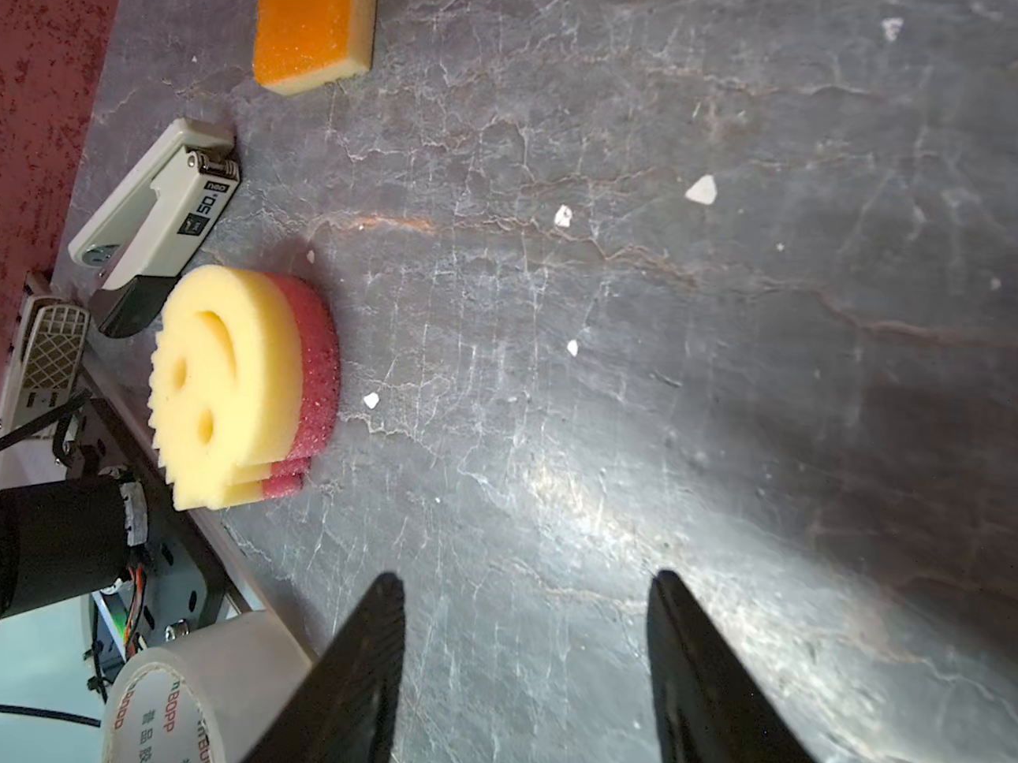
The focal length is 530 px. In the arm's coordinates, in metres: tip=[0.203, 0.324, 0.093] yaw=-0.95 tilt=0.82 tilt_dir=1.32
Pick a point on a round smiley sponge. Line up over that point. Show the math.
Round smiley sponge: at (245, 357)
Going straight down, the gripper lands at: (670, 515)
Offset right in the image ≈ -0.166 m
Offset up in the image ≈ 0.046 m
Image right, in the arm's axes = (cos(yaw), sin(yaw)) = (cos(-0.95), sin(-0.95)) = (0.582, -0.813)
Image up, in the arm's axes = (-sin(yaw), cos(yaw)) = (0.813, 0.582)
Move = offset right × image right + offset up × image up = -0.166 × (0.582, -0.813) + 0.046 × (0.813, 0.582) = (-0.059, 0.162) m
Goal = tip + move = (0.203, 0.324) + (-0.059, 0.162) = (0.144, 0.486) m
Length of the move = √((-0.059)² + 0.162²) = 0.172 m
Lined up already (within 0.02 m)? 0.172 ≥ 0.02, so no
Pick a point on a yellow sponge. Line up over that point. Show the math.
Yellow sponge: at (314, 45)
Going straight down, the gripper lands at: (670, 515)
Offset right in the image ≈ -0.154 m
Offset up in the image ≈ 0.183 m
Image right, in the arm's axes = (cos(yaw), sin(yaw)) = (cos(-0.95), sin(-0.95)) = (0.582, -0.813)
Image up, in the arm's axes = (-sin(yaw), cos(yaw)) = (0.813, 0.582)
Move = offset right × image right + offset up × image up = -0.154 × (0.582, -0.813) + 0.183 × (0.813, 0.582) = (0.059, 0.232) m
Goal = tip + move = (0.203, 0.324) + (0.059, 0.232) = (0.262, 0.556) m
Length of the move = √(0.059² + 0.232²) = 0.239 m
Lined up already (within 0.02 m)? 0.239 ≥ 0.02, so no
